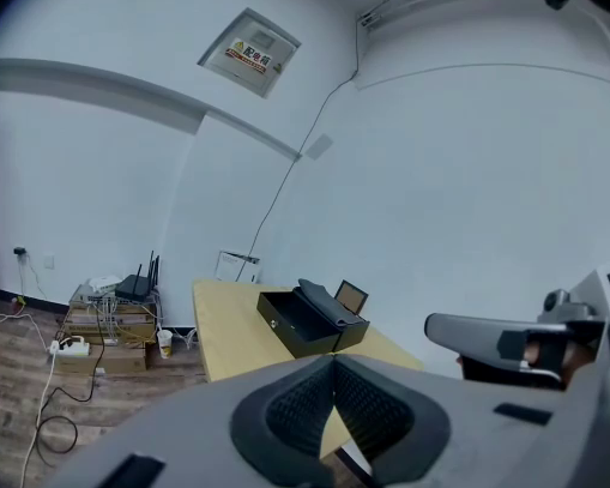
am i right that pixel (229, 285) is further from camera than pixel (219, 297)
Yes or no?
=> yes
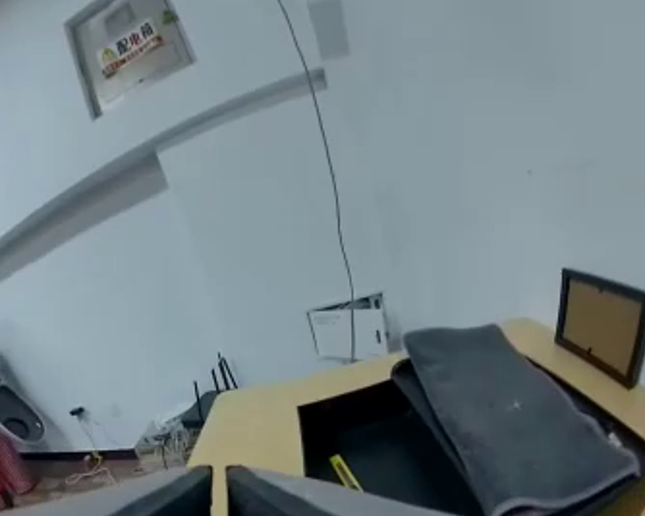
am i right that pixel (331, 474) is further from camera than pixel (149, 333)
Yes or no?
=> no
